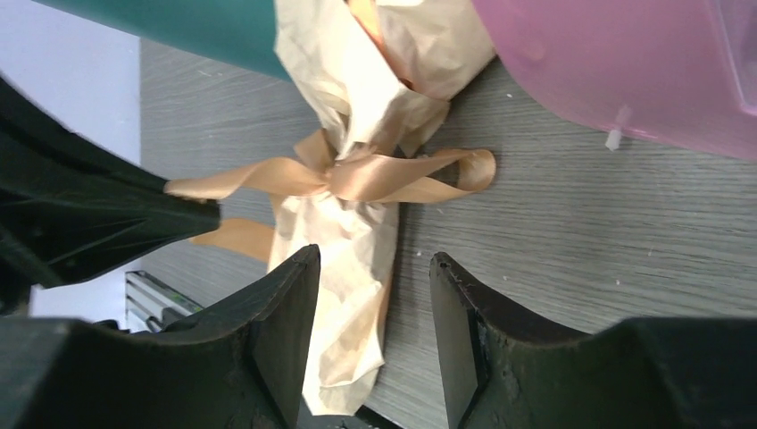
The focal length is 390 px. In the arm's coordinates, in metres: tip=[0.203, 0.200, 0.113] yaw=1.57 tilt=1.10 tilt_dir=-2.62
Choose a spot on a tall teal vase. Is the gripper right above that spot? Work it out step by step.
Tall teal vase: pixel (221, 30)
Spot straight below the gripper: (496, 246)
Offset right in the image ≈ -0.127 m
Offset up in the image ≈ 0.130 m
Image right, in the arm's axes = (cos(yaw), sin(yaw)) = (cos(1.57), sin(1.57)) = (0.001, 1.000)
Image up, in the arm's axes = (-sin(yaw), cos(yaw)) = (-1.000, 0.001)
Move = offset right × image right + offset up × image up = -0.127 × (0.001, 1.000) + 0.130 × (-1.000, 0.001) = (-0.130, -0.127) m
Target = tip + move = (0.203, 0.200) + (-0.130, -0.127) = (0.073, 0.073) m
Length of the move = √((-0.130)² + (-0.127)²) = 0.182 m
Lined up (within 0.02 m)? 0.182 ≥ 0.02, so no
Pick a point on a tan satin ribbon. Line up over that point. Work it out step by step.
Tan satin ribbon: pixel (371, 178)
Spot straight below the gripper: (496, 246)
Offset right in the image ≈ -0.023 m
Offset up in the image ≈ 0.034 m
Image right, in the arm's axes = (cos(yaw), sin(yaw)) = (cos(1.57), sin(1.57)) = (0.001, 1.000)
Image up, in the arm's axes = (-sin(yaw), cos(yaw)) = (-1.000, 0.001)
Move = offset right × image right + offset up × image up = -0.023 × (0.001, 1.000) + 0.034 × (-1.000, 0.001) = (-0.034, -0.023) m
Target = tip + move = (0.203, 0.200) + (-0.034, -0.023) = (0.169, 0.177) m
Length of the move = √((-0.034)² + (-0.023)²) = 0.041 m
Lined up already (within 0.02 m)? 0.041 ≥ 0.02, so no
